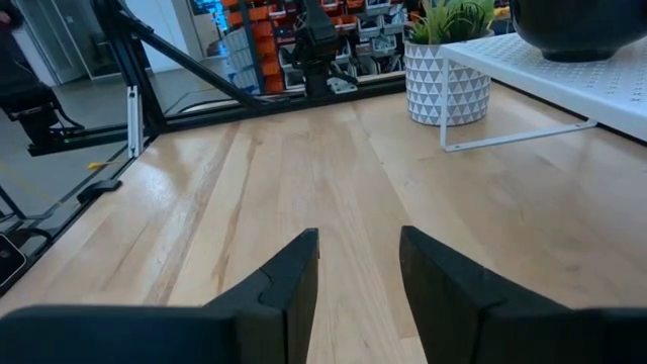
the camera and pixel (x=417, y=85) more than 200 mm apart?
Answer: Yes.
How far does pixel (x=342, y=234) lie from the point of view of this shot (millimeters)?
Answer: 331 mm.
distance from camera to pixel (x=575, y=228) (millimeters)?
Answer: 290 mm.
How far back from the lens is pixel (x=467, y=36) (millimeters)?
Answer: 457 mm.
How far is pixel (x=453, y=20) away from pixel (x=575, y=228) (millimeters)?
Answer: 323 mm.
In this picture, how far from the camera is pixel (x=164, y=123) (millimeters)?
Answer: 706 mm.
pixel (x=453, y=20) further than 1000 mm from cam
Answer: No.
